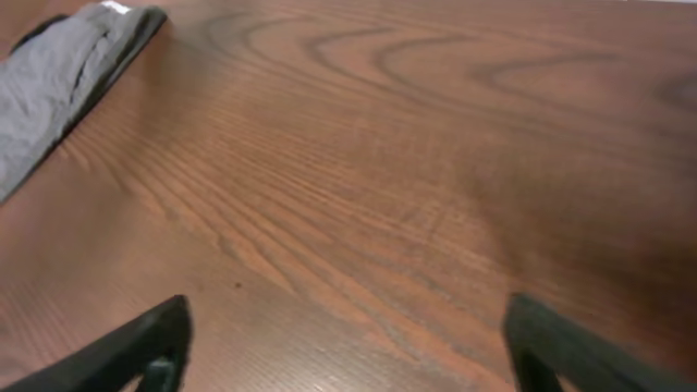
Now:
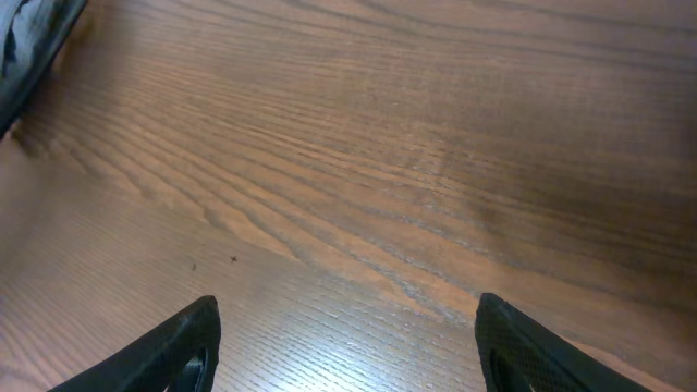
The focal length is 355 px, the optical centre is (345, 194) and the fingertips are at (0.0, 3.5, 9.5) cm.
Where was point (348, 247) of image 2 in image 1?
[342, 287]
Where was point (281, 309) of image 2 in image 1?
[274, 338]
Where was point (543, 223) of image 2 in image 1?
[521, 287]
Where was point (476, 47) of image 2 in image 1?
[477, 122]
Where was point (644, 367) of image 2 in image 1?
out of view
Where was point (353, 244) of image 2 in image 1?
[347, 285]
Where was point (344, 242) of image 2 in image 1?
[339, 282]
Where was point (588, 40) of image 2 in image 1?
[576, 128]
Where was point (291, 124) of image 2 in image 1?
[306, 169]
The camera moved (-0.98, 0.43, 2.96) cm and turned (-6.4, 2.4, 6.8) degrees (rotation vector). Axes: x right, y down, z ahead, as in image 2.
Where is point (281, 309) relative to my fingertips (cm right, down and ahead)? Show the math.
In image 1: (274, 338)
Lens distortion: small
Corrected for the turn = (274, 338) rotated by (6.4, -2.4, -6.8) degrees = (276, 303)
Disparity in y = 303 - 309 = -6 px, too small to triangulate
Depth by eye ≈ 25.8 cm
Right of the camera = (x - centre x) * depth / focal length = (281 - 345) * 25.8 / 355 = -4.7 cm
Down from the camera = (y - centre y) * depth / focal length = (309 - 194) * 25.8 / 355 = 8.4 cm
Offset = (right, down, depth) - fingertips = (-4.7, 8.4, 25.8) - (0.0, 3.5, 9.5) = (-4.7, 4.9, 16.3) cm
Would closing now pinch that exact spot? no
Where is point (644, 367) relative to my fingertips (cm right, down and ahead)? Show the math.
In image 1: out of view, so can't triangulate
Depth by eye ≈ 18.4 cm
Right of the camera ≈ 15.7 cm
Down from the camera ≈ 9.1 cm
Offset = (right, down, depth) - fingertips = (15.7, 9.1, 18.4) - (0.0, 3.5, 9.5) = (15.7, 5.6, 8.9) cm
Would closing now pinch that exact spot? no
